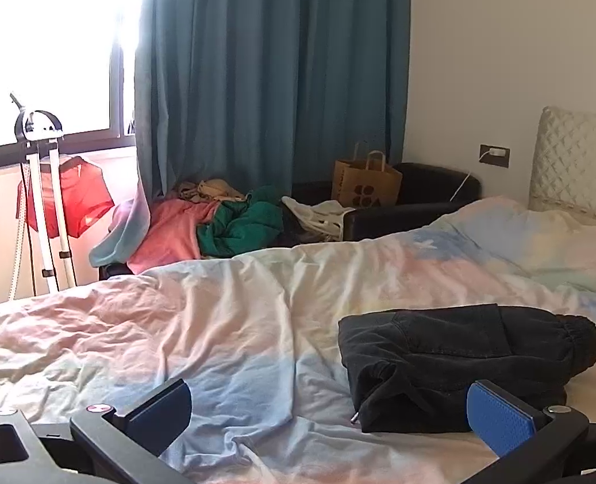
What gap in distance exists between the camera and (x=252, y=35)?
1.82m

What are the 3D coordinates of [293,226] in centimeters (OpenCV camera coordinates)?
(-1.6, -6.1, 166.2)

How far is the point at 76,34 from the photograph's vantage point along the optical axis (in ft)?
5.62

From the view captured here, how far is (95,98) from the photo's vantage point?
1.84 metres

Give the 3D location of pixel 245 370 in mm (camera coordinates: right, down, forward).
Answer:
(-79, 187, 599)

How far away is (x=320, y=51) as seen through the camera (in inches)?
78.07

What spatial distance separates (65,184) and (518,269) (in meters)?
1.55

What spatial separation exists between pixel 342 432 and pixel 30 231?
147.0cm

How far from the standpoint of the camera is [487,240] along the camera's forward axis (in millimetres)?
1105

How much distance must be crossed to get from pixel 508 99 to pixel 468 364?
4.840 ft

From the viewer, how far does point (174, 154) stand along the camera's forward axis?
1.77 m

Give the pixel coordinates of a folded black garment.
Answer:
[463, 362]

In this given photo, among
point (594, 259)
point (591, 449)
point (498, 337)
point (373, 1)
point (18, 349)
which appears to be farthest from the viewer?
point (373, 1)

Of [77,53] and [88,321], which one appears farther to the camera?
[77,53]

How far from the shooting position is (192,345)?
2.175 ft

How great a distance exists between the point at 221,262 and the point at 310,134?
1.29 meters

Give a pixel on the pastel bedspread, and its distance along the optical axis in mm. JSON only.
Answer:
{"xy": [221, 329], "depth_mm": 707}

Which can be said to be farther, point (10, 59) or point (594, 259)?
point (10, 59)

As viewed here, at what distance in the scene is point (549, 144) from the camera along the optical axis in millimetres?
1300
